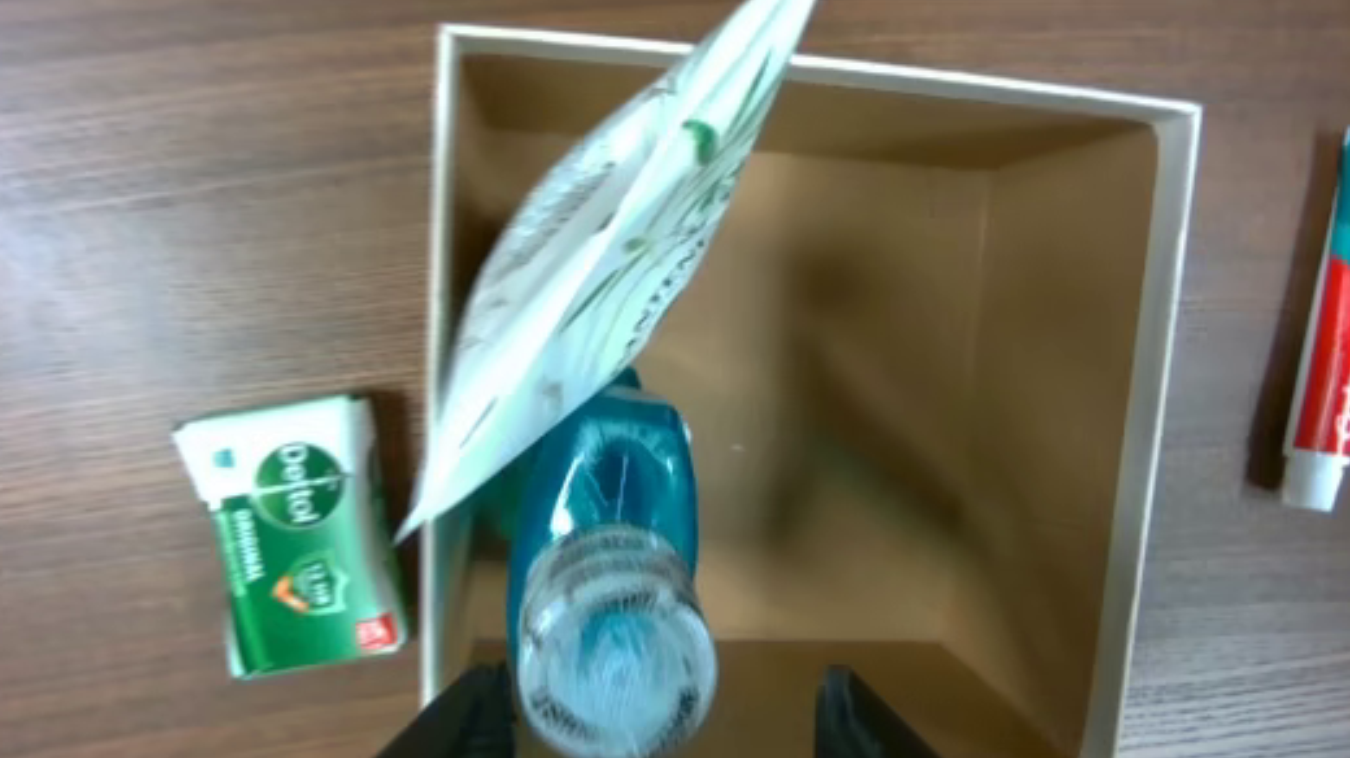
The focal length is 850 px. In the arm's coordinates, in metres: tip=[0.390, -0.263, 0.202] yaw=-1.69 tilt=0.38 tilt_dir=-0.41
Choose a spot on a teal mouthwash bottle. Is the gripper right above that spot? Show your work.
Teal mouthwash bottle: pixel (611, 642)
Spot straight below the gripper: (637, 605)
Error right in the image ≈ -0.004 m
Error up in the image ≈ -0.005 m
Image right, in the arm's axes = (cos(yaw), sin(yaw)) = (cos(-1.69), sin(-1.69)) = (-0.119, -0.993)
Image up, in the arm's axes = (-sin(yaw), cos(yaw)) = (0.993, -0.119)
Move = error right * image right + error up * image up = -0.004 * (-0.119, -0.993) + (-0.005) * (0.993, -0.119) = (-0.004, 0.005) m
Goal = tip + move = (0.390, -0.263) + (-0.004, 0.005) = (0.386, -0.258) m
Length of the move = sqrt((-0.004)^2 + 0.005^2) = 0.006 m
Lined up (within 0.02 m)? 0.006 < 0.02, so yes
